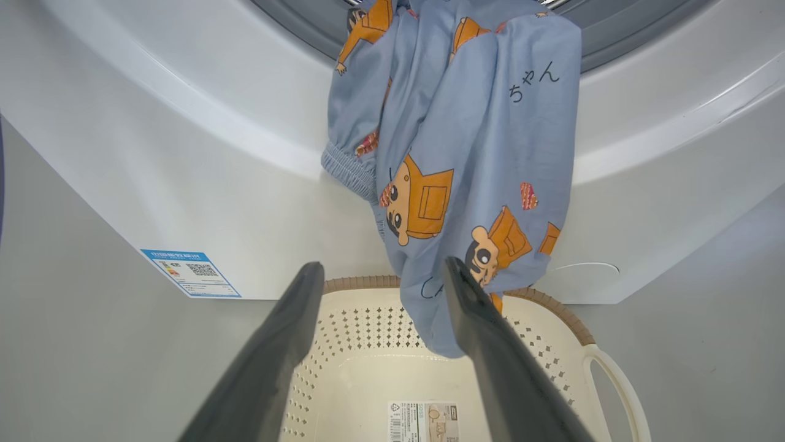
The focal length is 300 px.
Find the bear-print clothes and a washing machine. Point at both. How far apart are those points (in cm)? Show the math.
Bear-print clothes: pixel (465, 141), depth ≈ 15.9 cm
Washing machine: pixel (183, 183), depth ≈ 21.8 cm
Gap in the image plane ≈ 19.1 cm
Depth gap = 21.8 - 15.9 = 5.9 cm
Distance = sqrt(gap in the image plane^2 + depth gap^2) = sqrt(19.1^2 + 5.9^2) = 20.0 cm
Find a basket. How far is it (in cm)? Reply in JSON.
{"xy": [368, 331], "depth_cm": 34.7}
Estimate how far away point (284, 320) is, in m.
0.077
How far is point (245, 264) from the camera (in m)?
0.306
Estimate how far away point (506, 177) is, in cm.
15.9
